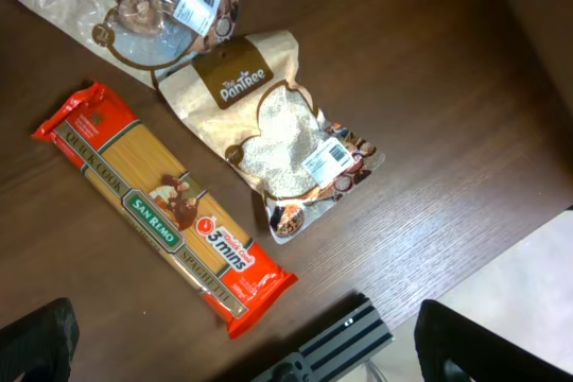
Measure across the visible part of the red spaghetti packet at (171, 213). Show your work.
Actual size ≈ 31.1 cm
Opposite edges: (63, 104), (266, 309)
Apparent size = √((266 - 63)² + (309 - 104)²) = 289 px
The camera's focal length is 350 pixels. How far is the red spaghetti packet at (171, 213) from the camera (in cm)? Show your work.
Distance = focal length · actual size / apparent size = 350 · 31.1 / 289 = 37.7 cm
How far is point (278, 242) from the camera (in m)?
0.39
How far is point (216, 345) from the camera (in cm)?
40.3
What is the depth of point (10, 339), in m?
0.07
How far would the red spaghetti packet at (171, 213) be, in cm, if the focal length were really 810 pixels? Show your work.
Distance = focal length · actual size / apparent size = 810 · 31.1 / 289 = 87.2 cm
